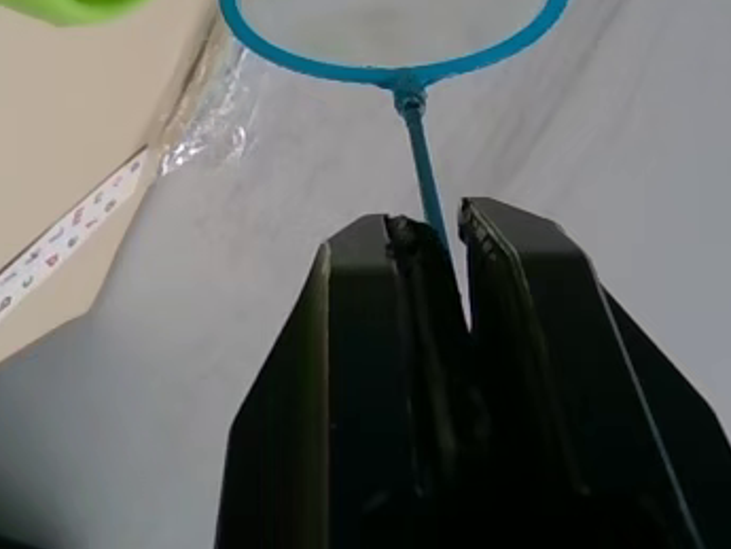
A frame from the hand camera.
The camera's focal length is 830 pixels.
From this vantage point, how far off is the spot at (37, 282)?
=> Approximately 63.9 centimeters.
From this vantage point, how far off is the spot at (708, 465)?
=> Approximately 6.3 centimeters.
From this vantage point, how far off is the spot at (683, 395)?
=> Approximately 6.6 centimeters.
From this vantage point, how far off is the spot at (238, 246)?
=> Approximately 76.0 centimeters.
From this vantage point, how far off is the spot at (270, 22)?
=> Approximately 17.5 centimeters.
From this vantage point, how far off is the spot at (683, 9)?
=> Approximately 65.0 centimeters.
